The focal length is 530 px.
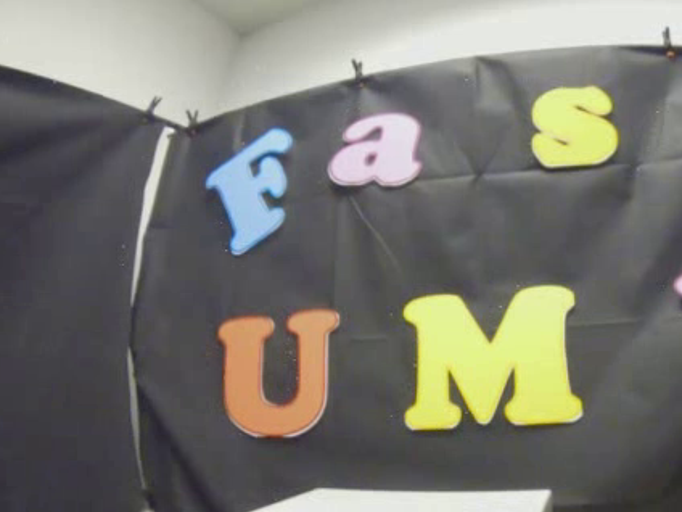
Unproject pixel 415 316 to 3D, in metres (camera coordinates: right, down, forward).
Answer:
(0.154, 0.141, 1.040)

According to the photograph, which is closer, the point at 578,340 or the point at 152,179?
the point at 578,340

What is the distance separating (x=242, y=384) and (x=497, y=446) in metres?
0.607

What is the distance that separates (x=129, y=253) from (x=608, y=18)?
4.880 ft

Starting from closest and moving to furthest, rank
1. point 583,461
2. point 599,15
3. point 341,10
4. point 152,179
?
point 583,461 → point 599,15 → point 152,179 → point 341,10

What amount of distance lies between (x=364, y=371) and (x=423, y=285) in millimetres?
236

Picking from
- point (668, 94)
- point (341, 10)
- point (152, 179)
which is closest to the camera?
point (668, 94)

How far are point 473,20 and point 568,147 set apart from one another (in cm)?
65.7

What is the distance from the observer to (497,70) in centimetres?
118.0

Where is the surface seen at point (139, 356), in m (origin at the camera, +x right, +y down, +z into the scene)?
(-0.550, 0.252, 1.267)

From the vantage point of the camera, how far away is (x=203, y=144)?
145.2 centimetres

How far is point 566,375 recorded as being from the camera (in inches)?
33.31

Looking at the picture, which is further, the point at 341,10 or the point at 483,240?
the point at 341,10

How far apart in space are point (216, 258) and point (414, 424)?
68.8 centimetres

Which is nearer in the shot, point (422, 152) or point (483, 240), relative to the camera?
point (483, 240)

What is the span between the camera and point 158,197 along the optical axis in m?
1.433

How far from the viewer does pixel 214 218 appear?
1345mm

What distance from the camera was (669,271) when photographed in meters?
0.816

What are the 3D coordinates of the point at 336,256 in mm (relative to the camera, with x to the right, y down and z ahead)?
(-9, 2, 1164)

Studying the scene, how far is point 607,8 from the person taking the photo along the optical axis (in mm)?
1208

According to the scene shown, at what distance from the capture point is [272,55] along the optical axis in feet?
5.695

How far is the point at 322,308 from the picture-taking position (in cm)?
114.3

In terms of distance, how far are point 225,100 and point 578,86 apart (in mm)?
1170
